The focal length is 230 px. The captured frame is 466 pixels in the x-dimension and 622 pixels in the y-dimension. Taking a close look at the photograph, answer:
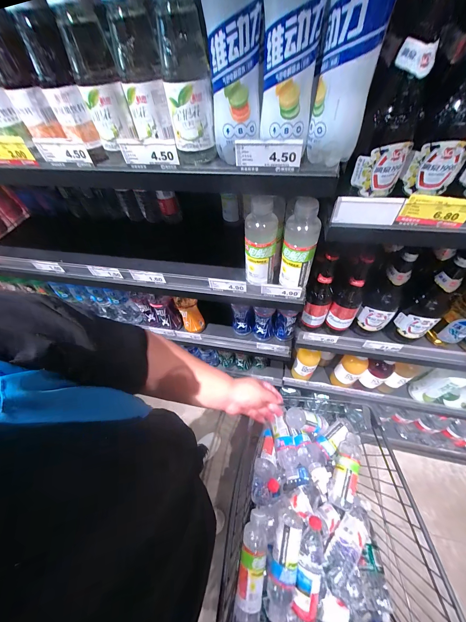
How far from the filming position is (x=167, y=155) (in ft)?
1.143

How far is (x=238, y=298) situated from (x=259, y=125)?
34.2cm

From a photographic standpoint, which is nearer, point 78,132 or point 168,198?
point 78,132

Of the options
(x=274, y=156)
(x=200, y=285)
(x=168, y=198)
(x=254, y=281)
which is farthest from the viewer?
(x=168, y=198)

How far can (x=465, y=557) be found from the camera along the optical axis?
3.274ft

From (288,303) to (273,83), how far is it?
0.378 m

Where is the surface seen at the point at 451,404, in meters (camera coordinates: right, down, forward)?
(0.807, 0.347, 0.831)

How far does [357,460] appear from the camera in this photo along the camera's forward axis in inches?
28.05

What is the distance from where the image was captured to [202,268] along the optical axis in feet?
2.097

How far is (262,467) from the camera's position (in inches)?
28.67

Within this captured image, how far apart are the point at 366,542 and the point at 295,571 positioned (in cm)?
23.1

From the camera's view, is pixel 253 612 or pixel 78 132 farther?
pixel 253 612

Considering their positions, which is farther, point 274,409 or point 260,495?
point 260,495

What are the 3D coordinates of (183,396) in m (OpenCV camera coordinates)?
(-0.100, 0.174, 0.466)

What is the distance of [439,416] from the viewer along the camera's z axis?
3.015 ft

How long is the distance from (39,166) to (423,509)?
187.7 cm

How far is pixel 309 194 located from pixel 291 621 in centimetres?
98.2

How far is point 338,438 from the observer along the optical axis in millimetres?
776

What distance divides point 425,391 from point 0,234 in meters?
1.634

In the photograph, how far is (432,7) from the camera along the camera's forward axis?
0.222 meters

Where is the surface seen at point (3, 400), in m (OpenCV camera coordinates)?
(-0.182, 0.071, 0.184)

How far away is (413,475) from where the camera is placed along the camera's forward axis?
1145mm

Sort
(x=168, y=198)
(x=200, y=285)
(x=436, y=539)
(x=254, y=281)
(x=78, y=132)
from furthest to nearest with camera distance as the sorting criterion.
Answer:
(x=436, y=539) → (x=168, y=198) → (x=200, y=285) → (x=254, y=281) → (x=78, y=132)
